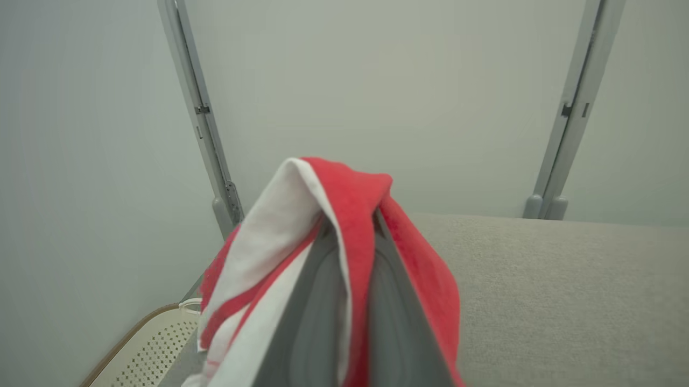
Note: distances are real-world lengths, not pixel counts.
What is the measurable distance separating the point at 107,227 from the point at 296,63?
0.556 meters

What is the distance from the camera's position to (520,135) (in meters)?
0.671

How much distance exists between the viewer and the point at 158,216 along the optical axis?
579mm

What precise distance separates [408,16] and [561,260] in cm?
57.5

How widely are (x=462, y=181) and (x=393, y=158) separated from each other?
0.695 feet

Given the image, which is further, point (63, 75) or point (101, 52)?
point (101, 52)

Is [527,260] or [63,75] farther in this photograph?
[63,75]

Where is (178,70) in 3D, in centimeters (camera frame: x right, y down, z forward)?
(-40.1, -27.9, 62.7)

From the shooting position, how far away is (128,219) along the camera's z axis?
50.9 centimetres

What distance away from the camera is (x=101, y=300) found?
455 millimetres

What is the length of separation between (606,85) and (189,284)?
1.132 metres

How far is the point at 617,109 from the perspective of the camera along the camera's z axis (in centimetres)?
59.5

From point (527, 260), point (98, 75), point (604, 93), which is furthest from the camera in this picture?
point (604, 93)

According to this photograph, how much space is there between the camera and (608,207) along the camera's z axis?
2.299 feet

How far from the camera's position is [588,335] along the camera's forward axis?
24.8cm

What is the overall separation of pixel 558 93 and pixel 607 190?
1.042 feet

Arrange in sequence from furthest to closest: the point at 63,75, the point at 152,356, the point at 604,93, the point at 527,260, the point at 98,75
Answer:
the point at 604,93, the point at 152,356, the point at 98,75, the point at 63,75, the point at 527,260

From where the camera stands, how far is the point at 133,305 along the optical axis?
51.9 centimetres

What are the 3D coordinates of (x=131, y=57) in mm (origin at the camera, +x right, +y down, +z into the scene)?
(-421, -254, 502)

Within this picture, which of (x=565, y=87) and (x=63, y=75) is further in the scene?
(x=565, y=87)

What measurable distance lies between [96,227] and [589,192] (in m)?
1.141

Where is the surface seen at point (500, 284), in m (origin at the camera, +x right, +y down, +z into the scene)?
(0.189, 0.120, 0.311)

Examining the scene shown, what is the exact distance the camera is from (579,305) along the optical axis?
0.277m
